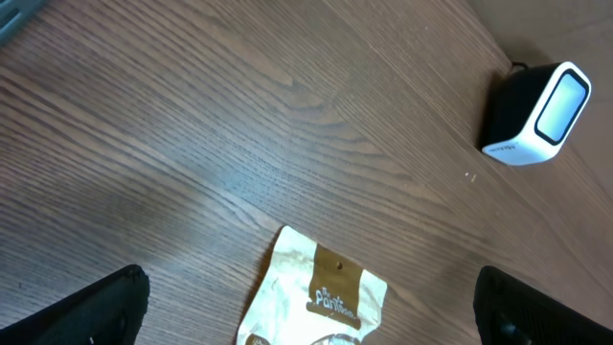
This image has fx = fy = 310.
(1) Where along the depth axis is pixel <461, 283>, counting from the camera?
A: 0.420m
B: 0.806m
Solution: A
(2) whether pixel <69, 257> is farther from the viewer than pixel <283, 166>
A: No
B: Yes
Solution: A
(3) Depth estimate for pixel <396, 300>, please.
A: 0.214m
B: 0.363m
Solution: B
